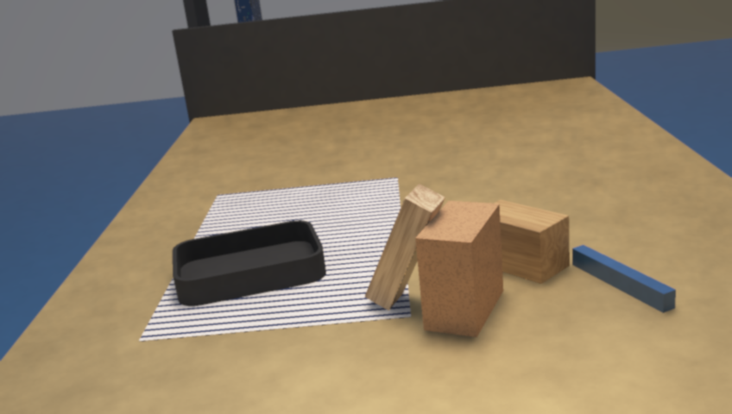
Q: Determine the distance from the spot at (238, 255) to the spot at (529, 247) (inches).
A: 15.0
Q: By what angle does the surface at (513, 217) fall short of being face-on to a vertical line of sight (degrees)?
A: 0
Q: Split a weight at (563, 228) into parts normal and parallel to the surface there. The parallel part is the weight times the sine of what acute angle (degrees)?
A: 90
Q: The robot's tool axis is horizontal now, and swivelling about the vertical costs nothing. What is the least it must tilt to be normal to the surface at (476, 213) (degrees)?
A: 90
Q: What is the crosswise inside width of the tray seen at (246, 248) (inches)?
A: 4.7
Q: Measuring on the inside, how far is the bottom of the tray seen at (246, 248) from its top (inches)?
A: 1.1
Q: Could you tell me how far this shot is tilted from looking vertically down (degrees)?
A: 69
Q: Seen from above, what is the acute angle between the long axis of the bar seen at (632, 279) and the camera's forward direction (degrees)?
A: 23
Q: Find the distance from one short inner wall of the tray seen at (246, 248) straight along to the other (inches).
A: 6.7
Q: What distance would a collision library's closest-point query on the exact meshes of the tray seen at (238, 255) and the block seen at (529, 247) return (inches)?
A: 7.0
